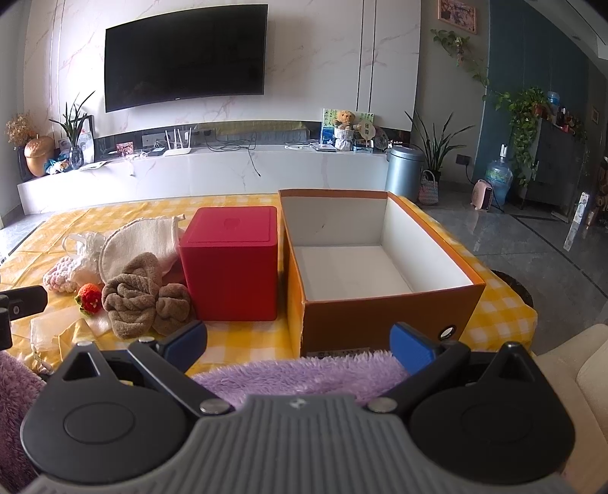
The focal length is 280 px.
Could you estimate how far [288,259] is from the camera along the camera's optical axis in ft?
1.128

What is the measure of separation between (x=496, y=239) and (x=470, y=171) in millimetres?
1045

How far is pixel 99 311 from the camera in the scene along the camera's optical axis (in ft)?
1.155

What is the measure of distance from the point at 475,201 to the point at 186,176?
89.24 inches

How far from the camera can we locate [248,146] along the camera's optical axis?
1.901m

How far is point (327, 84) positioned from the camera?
5.914 feet

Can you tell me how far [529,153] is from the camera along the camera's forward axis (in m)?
1.941

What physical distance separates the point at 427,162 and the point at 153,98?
213.9cm

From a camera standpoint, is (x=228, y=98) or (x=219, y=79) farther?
(x=228, y=98)

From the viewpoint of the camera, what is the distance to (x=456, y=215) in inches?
73.57

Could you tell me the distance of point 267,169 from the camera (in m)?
1.860

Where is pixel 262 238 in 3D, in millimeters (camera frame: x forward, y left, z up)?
(334, 46, 20)

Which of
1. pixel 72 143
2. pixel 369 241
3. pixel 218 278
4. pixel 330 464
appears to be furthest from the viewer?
pixel 72 143

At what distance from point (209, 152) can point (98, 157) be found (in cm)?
104.6

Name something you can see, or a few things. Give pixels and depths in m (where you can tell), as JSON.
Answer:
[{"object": "red knitted strawberry", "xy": [89, 297], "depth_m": 0.332}, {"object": "red box", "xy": [232, 262], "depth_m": 0.328}, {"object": "open orange box", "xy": [376, 266], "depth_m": 0.510}, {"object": "purple fluffy fabric", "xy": [300, 374]}]

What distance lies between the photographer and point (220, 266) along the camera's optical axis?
0.330 meters

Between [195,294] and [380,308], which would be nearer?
[380,308]

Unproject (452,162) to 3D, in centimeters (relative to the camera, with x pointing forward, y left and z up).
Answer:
(224.4, -138.1, 85.1)
